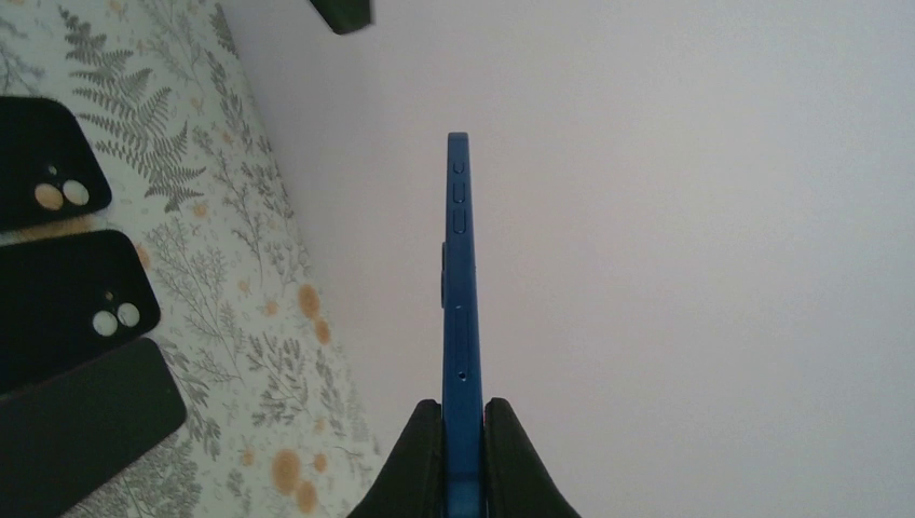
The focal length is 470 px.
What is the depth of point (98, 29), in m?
0.353
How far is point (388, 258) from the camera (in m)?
0.537
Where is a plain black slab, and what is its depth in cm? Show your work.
Location: (85, 420)
Edge pixels: (56, 378), (103, 484)
Size in pixels = √((103 − 56)² + (484 − 378)²) = 116 px
Real size ≈ 6.9 cm
Depth = focal length × real size ÷ size in pixels = 470 × 6.9 ÷ 116 = 28.0 cm
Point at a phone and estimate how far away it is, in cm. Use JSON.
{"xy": [462, 269], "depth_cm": 11.3}
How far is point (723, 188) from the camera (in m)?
0.434
